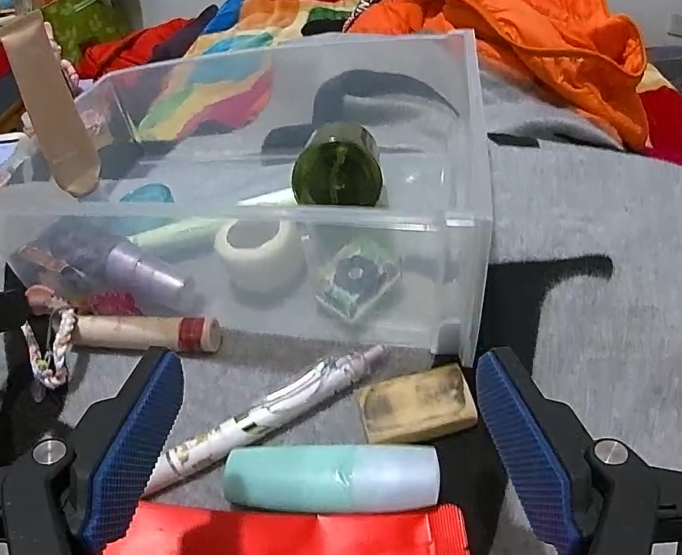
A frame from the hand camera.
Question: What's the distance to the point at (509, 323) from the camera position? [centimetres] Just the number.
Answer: 19.2

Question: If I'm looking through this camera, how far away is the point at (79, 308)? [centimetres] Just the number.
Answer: 22.0

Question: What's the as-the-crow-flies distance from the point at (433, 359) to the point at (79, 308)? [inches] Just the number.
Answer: 6.9

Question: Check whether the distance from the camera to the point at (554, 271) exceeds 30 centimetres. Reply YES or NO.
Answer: NO

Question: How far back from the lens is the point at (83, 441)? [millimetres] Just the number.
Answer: 75

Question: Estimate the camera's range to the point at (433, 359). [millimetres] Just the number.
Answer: 188

